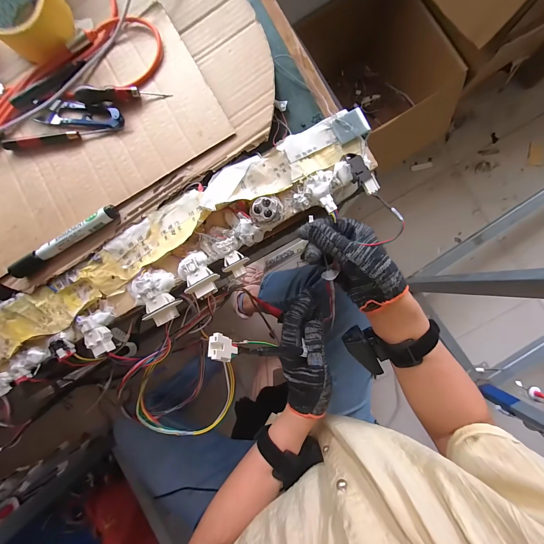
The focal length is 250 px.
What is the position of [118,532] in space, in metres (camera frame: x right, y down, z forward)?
(-0.512, 0.869, 0.847)

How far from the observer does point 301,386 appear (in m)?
0.326

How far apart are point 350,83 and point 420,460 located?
4.273 feet

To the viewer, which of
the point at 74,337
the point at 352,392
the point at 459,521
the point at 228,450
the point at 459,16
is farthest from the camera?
the point at 459,16

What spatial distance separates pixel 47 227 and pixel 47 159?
0.282 ft

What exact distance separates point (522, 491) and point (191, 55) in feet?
1.816

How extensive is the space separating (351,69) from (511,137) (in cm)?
70.6

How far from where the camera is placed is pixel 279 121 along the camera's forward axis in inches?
12.41

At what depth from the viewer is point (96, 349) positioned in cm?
29.3

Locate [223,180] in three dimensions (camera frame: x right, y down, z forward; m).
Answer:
(-0.056, -0.107, 0.296)

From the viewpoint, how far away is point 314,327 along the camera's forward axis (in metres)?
0.327

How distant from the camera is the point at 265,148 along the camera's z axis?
30.8 centimetres

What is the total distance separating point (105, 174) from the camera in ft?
1.021

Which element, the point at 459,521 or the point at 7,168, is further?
the point at 7,168

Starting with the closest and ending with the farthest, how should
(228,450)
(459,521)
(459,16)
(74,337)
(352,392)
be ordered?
(459,521)
(74,337)
(352,392)
(228,450)
(459,16)

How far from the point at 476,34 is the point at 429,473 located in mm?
991

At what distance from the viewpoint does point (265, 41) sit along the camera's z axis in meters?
0.314

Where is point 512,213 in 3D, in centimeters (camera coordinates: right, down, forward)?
(84.0, -20.5, 88.9)

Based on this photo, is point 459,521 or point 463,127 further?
point 463,127

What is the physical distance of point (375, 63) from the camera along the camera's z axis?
1040 millimetres

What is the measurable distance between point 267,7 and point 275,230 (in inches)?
11.49

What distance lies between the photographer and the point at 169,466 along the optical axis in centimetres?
54.0

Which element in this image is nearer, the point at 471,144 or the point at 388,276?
the point at 388,276
